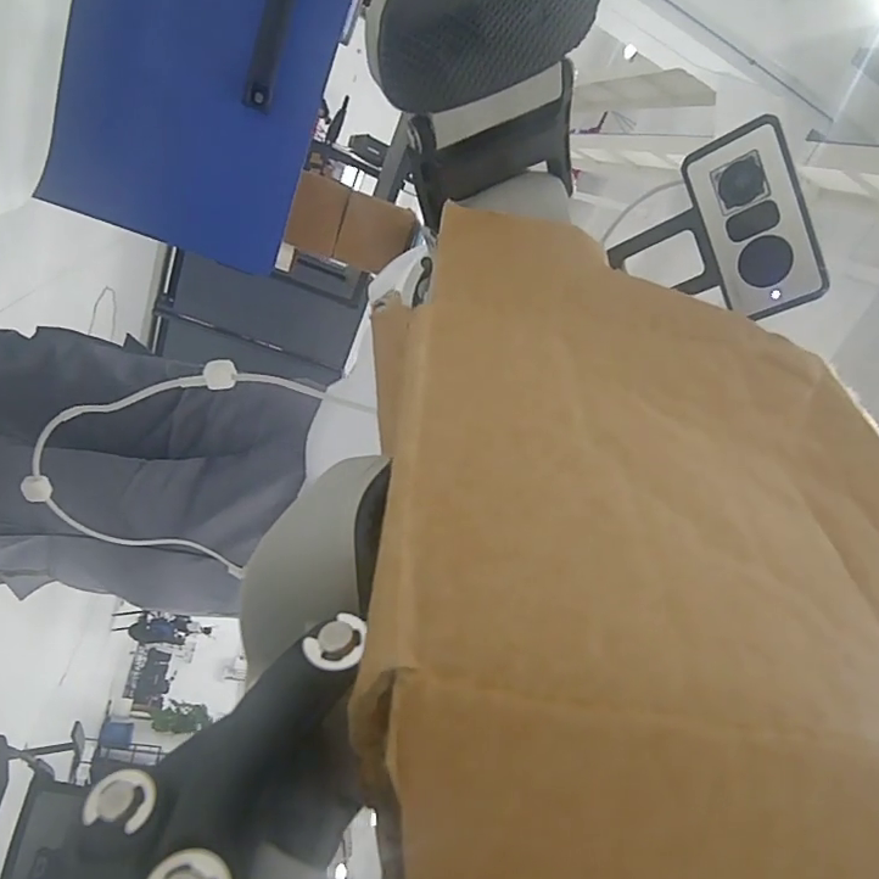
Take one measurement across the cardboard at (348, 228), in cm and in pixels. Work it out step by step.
Actual span ≈ 7.7 cm
Endpoints: (338, 259), (361, 194)
Span in the image = sqrt((361 - 338)^2 + (259 - 194)^2) = 69 px
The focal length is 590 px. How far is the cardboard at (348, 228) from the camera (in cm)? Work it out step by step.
Depth = focal length * actual span / span in the image = 590 * 7.7 / 69 = 65.8 cm
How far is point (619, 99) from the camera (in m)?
5.96
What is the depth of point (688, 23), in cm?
447.7
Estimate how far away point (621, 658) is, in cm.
6.4
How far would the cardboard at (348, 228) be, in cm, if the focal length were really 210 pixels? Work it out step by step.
Depth = focal length * actual span / span in the image = 210 * 7.7 / 69 = 23.4 cm
